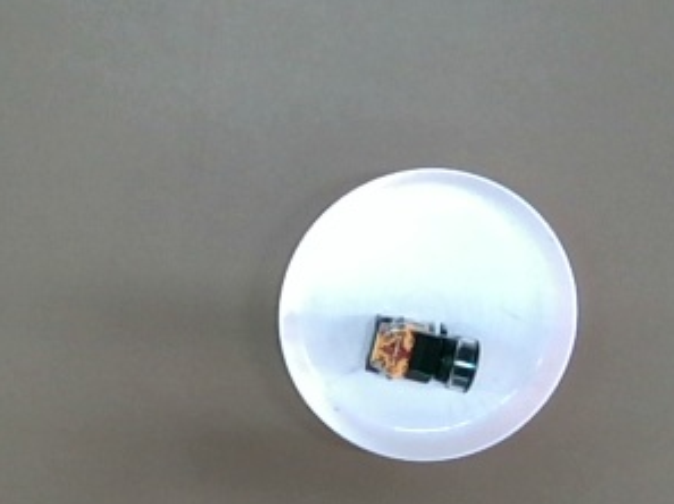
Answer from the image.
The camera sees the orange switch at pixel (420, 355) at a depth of 0.543 metres.
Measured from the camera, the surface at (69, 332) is 0.561 metres away.
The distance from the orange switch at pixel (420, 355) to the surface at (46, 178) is 0.259 metres.
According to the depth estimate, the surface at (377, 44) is 0.549 metres from the camera.
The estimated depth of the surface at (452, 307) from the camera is 0.569 metres.
